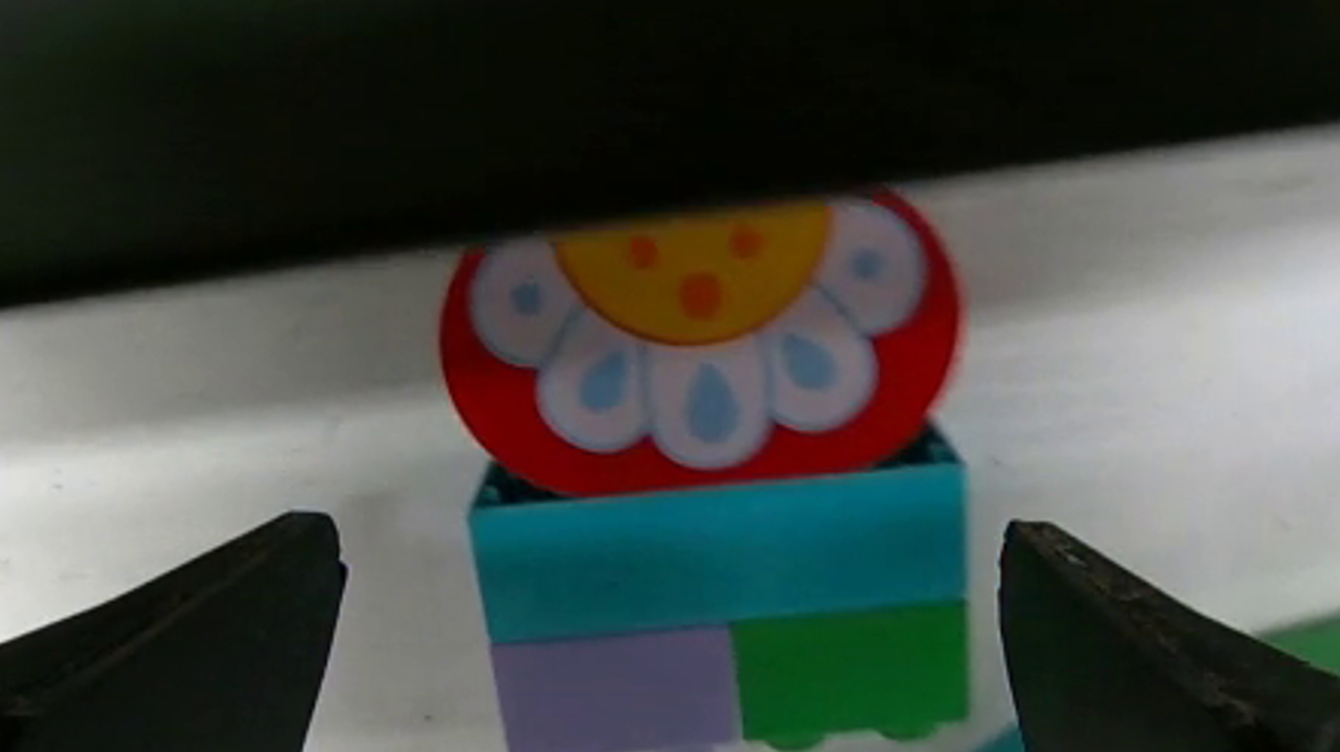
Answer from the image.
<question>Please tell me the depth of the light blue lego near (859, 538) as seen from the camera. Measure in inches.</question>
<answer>6.0 inches.</answer>
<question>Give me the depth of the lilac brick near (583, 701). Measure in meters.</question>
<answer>0.159 meters.</answer>
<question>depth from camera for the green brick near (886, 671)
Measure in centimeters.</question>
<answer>15.9 centimeters.</answer>
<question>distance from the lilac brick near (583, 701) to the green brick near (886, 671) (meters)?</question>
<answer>0.041 meters.</answer>
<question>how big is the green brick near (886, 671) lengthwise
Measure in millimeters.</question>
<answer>30 millimeters.</answer>
